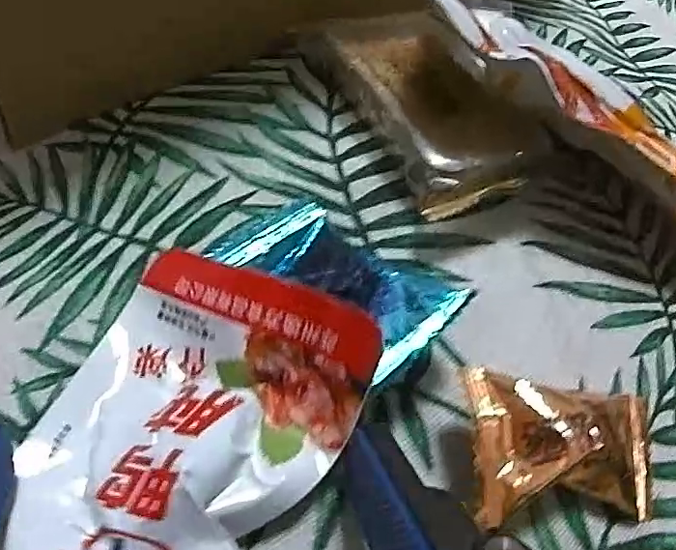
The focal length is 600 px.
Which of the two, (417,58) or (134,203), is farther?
(417,58)

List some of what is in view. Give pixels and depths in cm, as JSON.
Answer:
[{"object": "blue foil packet", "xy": [382, 303], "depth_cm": 13.6}, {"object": "small bronze packet", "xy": [556, 448], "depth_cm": 12.3}]

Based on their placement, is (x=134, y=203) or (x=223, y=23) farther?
(x=223, y=23)

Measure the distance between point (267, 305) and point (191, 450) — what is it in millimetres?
38

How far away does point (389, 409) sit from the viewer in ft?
0.47

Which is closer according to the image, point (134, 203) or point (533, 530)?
point (533, 530)

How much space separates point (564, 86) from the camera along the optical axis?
0.17 meters

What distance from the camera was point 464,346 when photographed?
15.9 centimetres

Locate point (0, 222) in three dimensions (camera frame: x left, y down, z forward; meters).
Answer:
(0.103, -0.017, 0.161)

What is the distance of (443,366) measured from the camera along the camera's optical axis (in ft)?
0.50

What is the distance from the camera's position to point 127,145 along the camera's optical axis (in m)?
0.19

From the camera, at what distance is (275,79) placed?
0.709 ft

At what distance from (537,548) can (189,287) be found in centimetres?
10.8

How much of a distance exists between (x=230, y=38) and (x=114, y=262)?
10.2cm

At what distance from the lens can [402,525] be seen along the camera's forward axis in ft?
0.30

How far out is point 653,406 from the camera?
15.5cm

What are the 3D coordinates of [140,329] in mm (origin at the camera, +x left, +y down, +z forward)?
(48, 13, 139)

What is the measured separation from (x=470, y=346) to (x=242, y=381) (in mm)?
64
